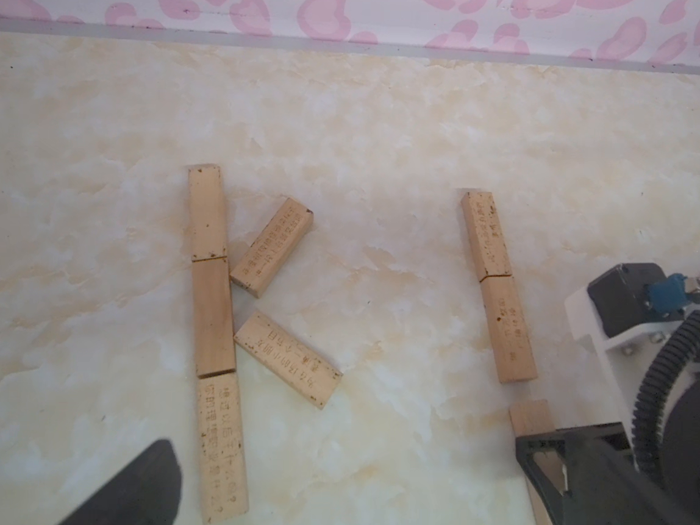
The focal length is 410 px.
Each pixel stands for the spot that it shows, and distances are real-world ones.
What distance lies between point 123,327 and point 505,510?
0.924 feet

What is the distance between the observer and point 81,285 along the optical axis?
30.3cm

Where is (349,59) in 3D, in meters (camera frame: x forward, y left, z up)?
(0.419, 0.000, 0.201)

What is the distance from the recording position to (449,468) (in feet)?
0.933

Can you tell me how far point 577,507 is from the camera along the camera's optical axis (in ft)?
0.542

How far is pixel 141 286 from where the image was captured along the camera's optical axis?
30.8cm

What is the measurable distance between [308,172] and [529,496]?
11.19 inches

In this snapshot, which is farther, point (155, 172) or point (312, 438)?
point (155, 172)

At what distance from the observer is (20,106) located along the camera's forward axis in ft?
1.159

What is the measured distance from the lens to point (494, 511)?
10.93 inches

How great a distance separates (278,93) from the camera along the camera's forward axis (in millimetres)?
391

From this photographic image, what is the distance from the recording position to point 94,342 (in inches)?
11.42

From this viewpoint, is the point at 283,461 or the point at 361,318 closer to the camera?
the point at 283,461

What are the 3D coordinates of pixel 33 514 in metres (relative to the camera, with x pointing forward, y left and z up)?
(0.253, 0.176, -0.131)

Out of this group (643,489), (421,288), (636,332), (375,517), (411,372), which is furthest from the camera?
(421,288)

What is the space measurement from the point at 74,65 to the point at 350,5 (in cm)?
26.8

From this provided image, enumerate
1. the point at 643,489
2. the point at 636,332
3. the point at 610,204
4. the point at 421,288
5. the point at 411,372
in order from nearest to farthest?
the point at 643,489, the point at 636,332, the point at 411,372, the point at 421,288, the point at 610,204

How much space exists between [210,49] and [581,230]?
1.301 ft

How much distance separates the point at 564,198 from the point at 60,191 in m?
0.435

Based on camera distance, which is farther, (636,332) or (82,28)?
(82,28)

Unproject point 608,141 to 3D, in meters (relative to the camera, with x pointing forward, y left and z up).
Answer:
(0.420, -0.284, 0.124)

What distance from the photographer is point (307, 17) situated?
1.409 feet

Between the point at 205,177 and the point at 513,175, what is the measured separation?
28.0 centimetres
